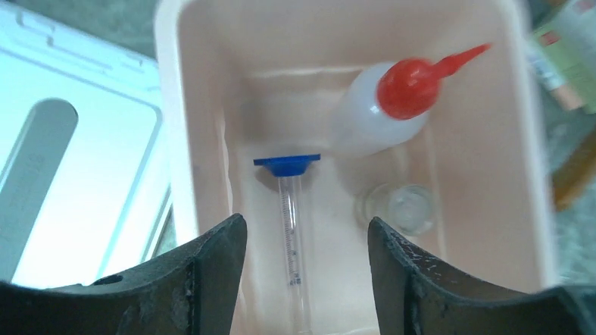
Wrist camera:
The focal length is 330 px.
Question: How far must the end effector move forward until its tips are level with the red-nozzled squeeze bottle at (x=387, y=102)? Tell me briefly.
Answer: 8.8 cm.

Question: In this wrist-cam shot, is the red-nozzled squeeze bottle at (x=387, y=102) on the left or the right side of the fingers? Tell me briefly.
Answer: Right, that's it.

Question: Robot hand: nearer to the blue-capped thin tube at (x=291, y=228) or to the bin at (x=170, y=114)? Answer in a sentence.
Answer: The bin — that one's closer.

